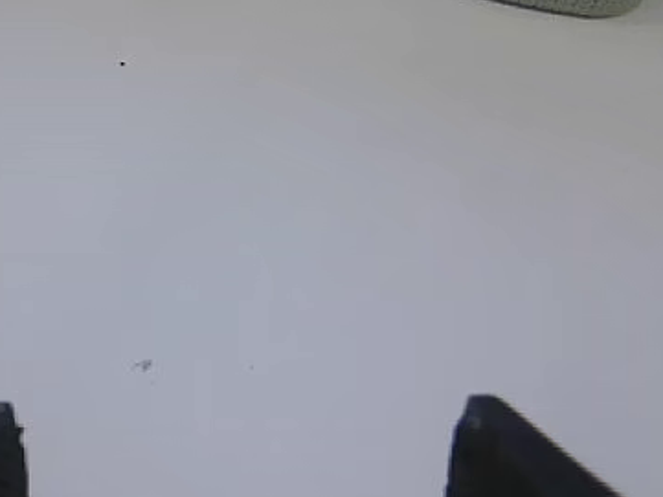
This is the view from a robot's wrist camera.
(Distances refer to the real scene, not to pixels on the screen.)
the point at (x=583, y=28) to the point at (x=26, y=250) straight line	33 centimeters
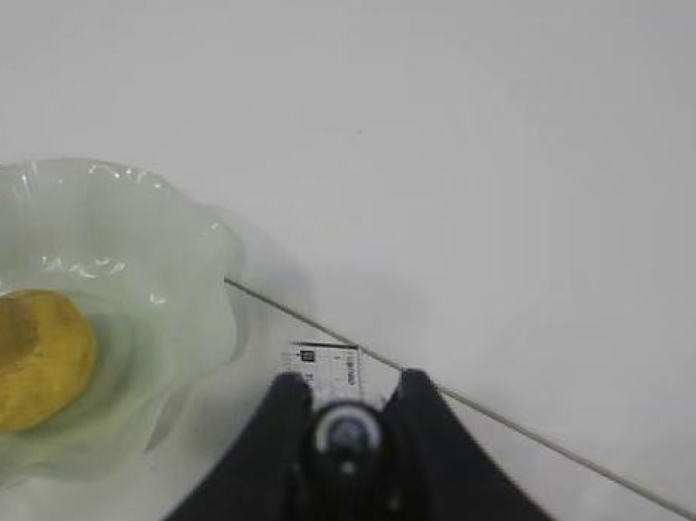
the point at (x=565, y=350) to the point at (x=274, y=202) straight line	22 centimeters
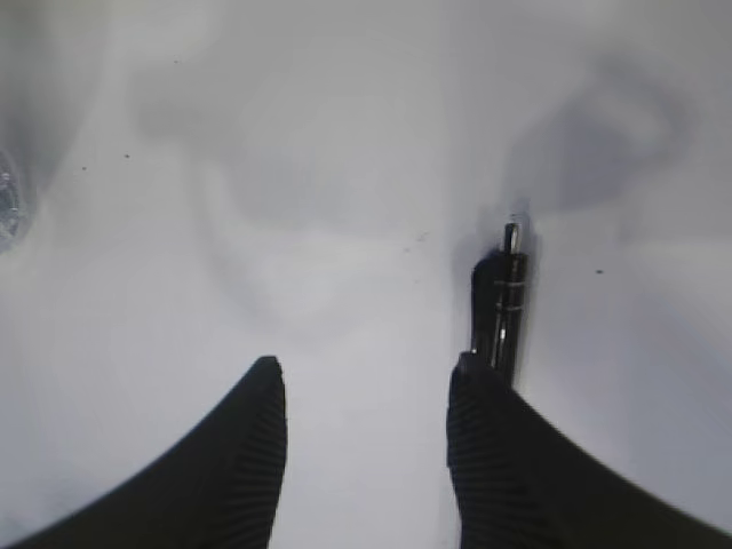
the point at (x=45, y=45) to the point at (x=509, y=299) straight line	20 centimeters
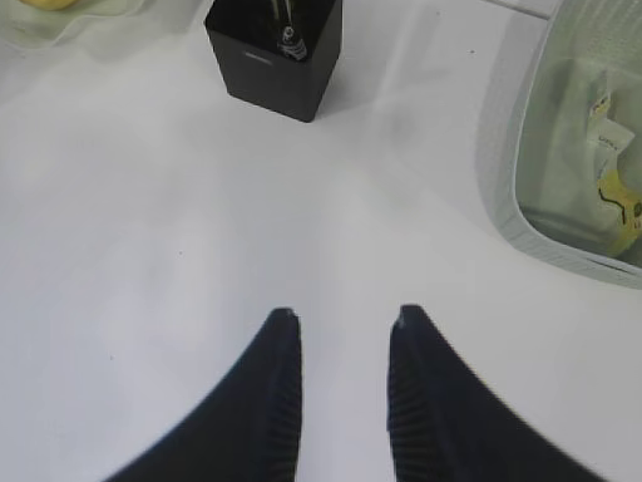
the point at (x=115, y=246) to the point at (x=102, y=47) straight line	17 centimeters
